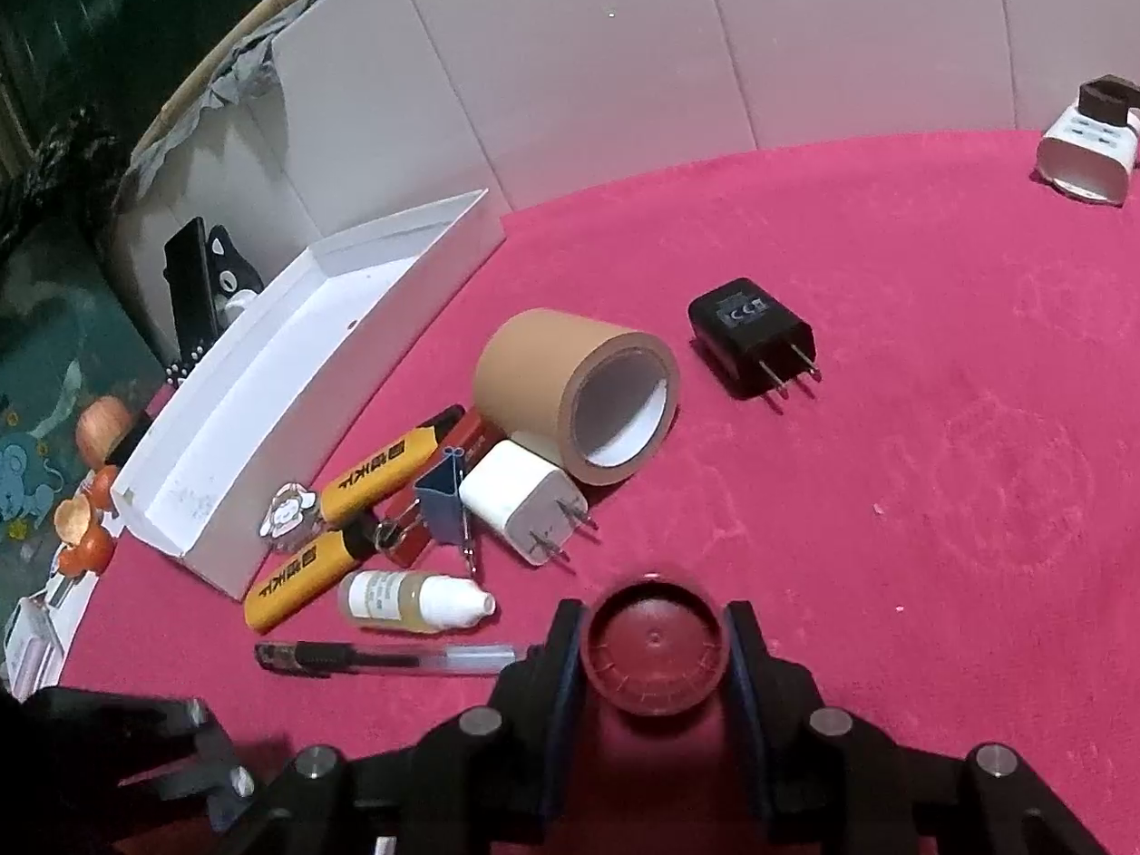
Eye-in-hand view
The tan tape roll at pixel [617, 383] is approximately 4.3cm in width.
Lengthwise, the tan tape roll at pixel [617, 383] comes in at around 6.5cm.
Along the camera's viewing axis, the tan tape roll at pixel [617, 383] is 17.6cm out.
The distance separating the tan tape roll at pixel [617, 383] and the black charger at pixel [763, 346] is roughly 4.9cm.
